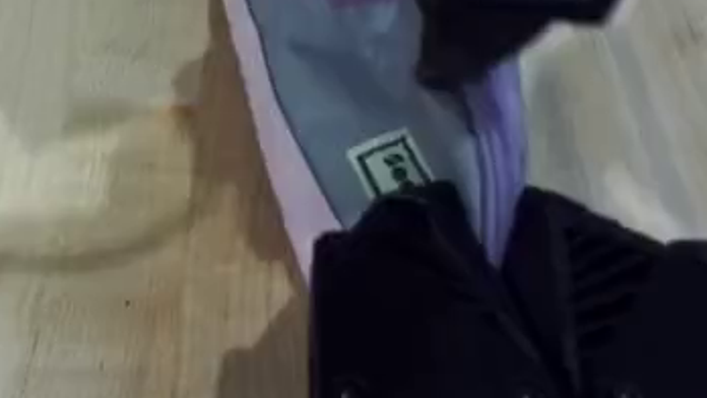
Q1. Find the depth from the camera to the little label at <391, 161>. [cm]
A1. 21.5 centimetres

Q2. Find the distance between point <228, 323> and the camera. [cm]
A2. 23.2 centimetres

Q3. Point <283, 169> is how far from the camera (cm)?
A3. 23.2 centimetres

